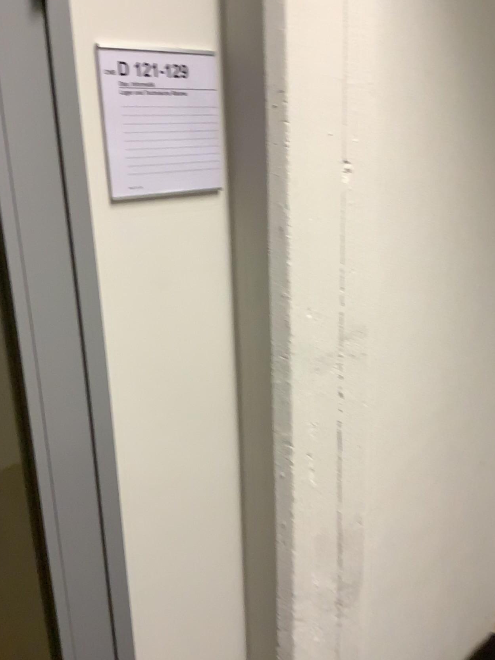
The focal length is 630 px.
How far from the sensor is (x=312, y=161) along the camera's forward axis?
106 centimetres

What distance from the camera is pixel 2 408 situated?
138 centimetres

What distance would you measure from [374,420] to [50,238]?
81 cm

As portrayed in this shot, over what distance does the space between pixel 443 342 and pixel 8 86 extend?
43.7 inches

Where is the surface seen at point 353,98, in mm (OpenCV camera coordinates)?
(186, -404, 1105)

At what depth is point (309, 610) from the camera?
4.35 ft

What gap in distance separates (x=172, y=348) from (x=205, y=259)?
17 cm

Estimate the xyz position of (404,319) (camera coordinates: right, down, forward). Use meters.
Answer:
(0.34, -0.02, 1.39)

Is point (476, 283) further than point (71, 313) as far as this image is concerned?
Yes

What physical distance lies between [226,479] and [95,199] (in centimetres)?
61

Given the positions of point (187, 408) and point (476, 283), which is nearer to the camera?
point (187, 408)

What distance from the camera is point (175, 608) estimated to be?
48.2 inches

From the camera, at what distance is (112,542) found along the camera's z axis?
1074 millimetres

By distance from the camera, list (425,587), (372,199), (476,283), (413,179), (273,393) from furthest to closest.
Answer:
(425,587)
(476,283)
(413,179)
(372,199)
(273,393)

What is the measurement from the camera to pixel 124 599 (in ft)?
3.66

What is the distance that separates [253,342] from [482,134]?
0.78 m

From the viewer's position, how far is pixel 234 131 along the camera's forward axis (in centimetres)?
104

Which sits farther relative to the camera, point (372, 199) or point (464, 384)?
point (464, 384)

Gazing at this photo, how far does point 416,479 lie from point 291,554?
48cm

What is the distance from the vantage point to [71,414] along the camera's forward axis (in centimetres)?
98

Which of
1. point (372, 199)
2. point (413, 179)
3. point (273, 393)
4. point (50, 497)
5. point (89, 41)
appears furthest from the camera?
point (413, 179)

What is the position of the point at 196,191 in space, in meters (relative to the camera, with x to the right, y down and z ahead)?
(-0.09, -0.23, 1.05)

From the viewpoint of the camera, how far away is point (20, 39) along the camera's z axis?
2.67 ft
